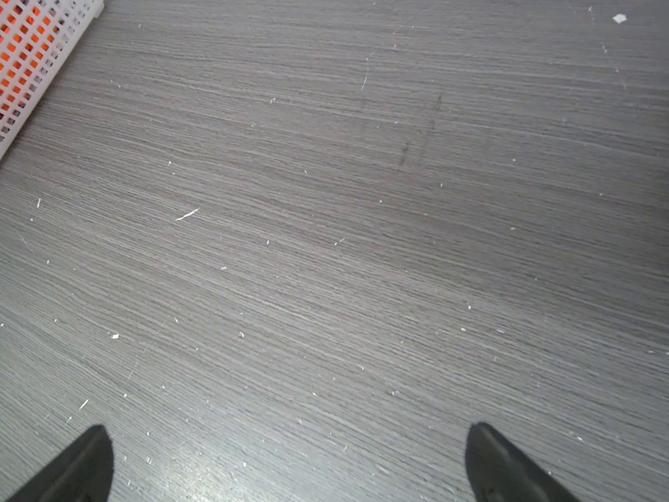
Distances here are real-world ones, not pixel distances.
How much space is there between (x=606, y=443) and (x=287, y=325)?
196 millimetres

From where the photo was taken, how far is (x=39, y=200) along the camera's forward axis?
0.349 m

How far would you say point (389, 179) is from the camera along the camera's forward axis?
28.3 cm

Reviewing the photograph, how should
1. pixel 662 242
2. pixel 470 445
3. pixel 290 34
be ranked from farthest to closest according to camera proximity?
pixel 290 34 > pixel 662 242 > pixel 470 445

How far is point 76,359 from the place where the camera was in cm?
30.1

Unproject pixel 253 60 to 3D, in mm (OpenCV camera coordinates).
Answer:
(-79, -171, 333)

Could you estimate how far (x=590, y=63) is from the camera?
27.4cm

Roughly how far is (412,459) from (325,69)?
0.937 feet

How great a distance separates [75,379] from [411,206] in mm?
310

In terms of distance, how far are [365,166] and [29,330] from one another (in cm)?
34.0

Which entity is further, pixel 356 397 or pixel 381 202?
pixel 381 202

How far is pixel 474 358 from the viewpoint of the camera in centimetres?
24.7

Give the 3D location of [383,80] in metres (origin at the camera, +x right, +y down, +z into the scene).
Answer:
(0.038, -0.132, 0.302)

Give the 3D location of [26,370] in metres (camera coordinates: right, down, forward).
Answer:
(-0.283, 0.102, 0.308)

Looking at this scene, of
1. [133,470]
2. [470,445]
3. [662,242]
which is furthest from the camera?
[133,470]

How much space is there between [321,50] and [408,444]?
11.73 inches

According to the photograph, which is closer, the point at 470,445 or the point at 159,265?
the point at 470,445

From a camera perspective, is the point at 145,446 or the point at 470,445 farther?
the point at 145,446

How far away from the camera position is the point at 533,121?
272mm

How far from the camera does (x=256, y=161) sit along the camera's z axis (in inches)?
12.15

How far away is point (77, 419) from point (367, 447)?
239mm

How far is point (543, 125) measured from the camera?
27.0 centimetres

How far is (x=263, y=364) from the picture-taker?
0.887 ft
